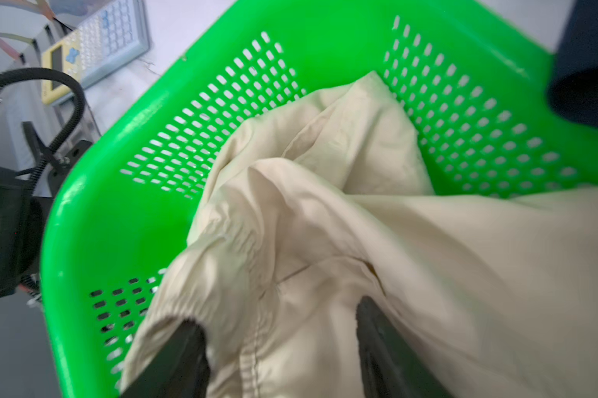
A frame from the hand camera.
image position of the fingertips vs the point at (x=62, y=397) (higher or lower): Higher.
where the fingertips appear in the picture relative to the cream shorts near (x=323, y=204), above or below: Below.
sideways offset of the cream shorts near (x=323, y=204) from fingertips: Right by 0.016m.
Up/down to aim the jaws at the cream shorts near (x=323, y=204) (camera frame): Up.
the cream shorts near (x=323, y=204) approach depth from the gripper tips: 0.032m.
